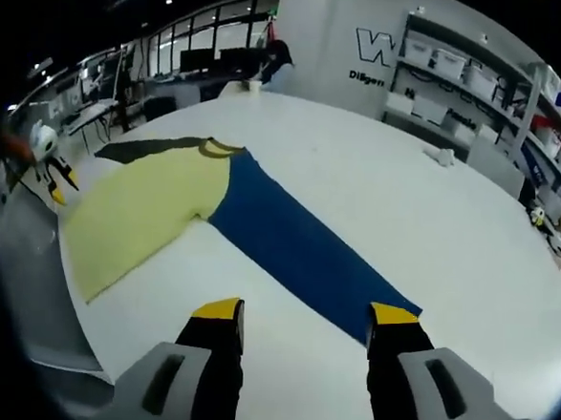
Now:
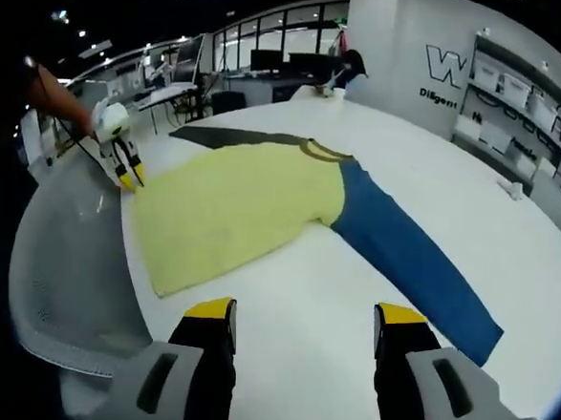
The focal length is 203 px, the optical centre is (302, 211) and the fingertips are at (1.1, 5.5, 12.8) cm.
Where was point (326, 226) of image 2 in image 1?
[204, 221]
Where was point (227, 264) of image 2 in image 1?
[130, 267]
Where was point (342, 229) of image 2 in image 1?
[218, 221]
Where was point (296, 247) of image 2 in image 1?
[179, 244]
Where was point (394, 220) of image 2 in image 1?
[276, 206]
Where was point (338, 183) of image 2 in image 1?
[224, 177]
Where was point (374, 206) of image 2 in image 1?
[256, 194]
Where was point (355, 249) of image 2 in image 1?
[228, 239]
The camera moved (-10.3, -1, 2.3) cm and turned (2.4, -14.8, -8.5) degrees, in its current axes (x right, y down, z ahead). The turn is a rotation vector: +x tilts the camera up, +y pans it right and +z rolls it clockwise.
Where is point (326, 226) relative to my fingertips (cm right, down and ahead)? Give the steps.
Same point in image 1: (204, 221)
Lens distortion: too large to triangulate
Depth by eye ~ 28.0 cm
Right of the camera ~ 3.4 cm
Down from the camera ~ 2.2 cm
From the fingertips = (right, down, depth) - fingertips = (3.4, 2.2, 28.0) - (1.1, 5.5, 12.8) = (2.3, -3.3, 15.2) cm
Between the fingers? no
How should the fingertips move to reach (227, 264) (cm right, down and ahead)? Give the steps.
Same point in image 1: (130, 267)
Lens distortion: too large to triangulate
Depth by eye ~ 22.0 cm
Right of the camera ~ -8.7 cm
Down from the camera ~ 6.3 cm
From the fingertips = (right, down, depth) - fingertips = (-8.7, 6.3, 22.0) - (1.1, 5.5, 12.8) = (-9.8, 0.8, 9.2) cm
Between the fingers? no
